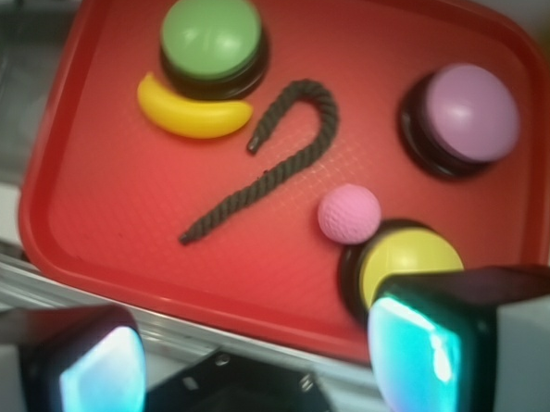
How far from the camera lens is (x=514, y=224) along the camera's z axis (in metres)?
0.243

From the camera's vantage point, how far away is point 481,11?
24.8cm

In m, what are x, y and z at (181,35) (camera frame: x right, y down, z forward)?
(-0.064, -0.118, 0.205)

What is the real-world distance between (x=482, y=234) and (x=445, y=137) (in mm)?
89

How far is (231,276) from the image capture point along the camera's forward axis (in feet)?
0.739

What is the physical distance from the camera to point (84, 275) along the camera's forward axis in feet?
0.697

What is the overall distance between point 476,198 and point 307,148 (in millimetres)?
141

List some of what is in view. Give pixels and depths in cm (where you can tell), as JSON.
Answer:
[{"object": "yellow banana", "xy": [191, 114], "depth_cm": 21.3}, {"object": "pink button", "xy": [465, 118], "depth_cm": 21.0}, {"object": "small pink dimpled ball", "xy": [349, 213], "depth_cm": 20.2}, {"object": "dark hooked rope", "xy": [289, 168]}, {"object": "green button", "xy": [210, 39], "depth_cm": 20.6}, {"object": "red tray", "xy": [99, 218], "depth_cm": 22.4}]

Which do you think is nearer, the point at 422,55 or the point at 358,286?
the point at 358,286

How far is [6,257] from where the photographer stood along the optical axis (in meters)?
0.219

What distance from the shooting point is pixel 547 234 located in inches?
9.02

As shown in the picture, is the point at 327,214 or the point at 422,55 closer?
the point at 327,214

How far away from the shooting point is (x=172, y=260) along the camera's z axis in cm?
22.4

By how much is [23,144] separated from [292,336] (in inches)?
10.44

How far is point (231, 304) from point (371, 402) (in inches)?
5.03

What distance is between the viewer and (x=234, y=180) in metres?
0.232

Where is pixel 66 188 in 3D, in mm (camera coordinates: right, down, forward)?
(-163, -14, 225)
